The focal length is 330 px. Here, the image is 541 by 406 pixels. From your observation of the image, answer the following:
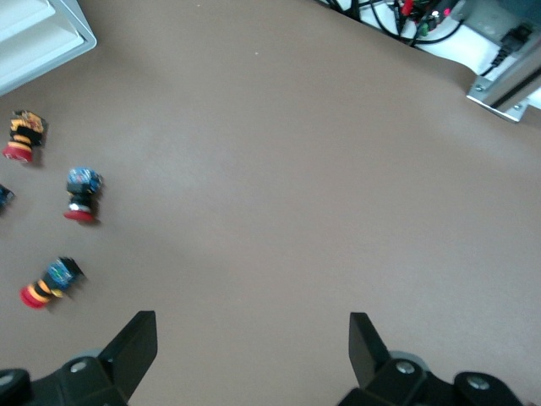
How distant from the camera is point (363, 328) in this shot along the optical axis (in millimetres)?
131

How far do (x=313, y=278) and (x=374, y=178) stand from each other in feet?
0.57

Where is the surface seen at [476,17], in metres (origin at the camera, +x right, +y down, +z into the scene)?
(0.311, -0.290, 0.498)

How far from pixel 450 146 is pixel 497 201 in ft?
0.33

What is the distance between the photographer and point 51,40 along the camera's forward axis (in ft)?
1.69

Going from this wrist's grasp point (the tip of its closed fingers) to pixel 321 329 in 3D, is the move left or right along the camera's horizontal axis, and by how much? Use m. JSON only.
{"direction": "right", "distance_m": 0.078}

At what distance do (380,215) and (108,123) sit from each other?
1.477 feet

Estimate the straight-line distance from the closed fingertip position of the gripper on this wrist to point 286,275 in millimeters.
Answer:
308

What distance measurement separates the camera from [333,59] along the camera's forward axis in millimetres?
519

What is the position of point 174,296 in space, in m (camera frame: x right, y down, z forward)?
(-0.143, 0.130, 0.474)

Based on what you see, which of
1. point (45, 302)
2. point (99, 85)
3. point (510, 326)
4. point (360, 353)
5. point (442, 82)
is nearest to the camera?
point (360, 353)

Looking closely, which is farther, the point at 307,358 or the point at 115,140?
the point at 115,140

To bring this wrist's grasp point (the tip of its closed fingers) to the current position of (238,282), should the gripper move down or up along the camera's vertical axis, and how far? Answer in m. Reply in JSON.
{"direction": "down", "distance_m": 0.046}

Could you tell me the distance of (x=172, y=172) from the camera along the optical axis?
1.660 feet

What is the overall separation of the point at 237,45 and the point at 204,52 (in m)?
0.06

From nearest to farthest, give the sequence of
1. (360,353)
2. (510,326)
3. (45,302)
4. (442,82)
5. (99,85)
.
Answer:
(360,353), (510,326), (45,302), (442,82), (99,85)

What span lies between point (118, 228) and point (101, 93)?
0.756ft

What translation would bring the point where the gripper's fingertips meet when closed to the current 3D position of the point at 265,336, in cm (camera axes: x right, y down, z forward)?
(-0.1, 11.9, 29.2)

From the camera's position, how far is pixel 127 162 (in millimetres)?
514

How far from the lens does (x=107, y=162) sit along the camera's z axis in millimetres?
516

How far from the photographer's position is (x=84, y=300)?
18.97 inches

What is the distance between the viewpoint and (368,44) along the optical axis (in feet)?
1.70

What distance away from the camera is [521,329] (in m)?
0.44

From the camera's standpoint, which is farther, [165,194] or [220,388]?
[165,194]

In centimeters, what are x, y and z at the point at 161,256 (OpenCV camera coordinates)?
(-16.5, 7.4, 48.5)

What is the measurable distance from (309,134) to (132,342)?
1.391 ft

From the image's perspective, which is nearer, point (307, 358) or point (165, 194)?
point (307, 358)
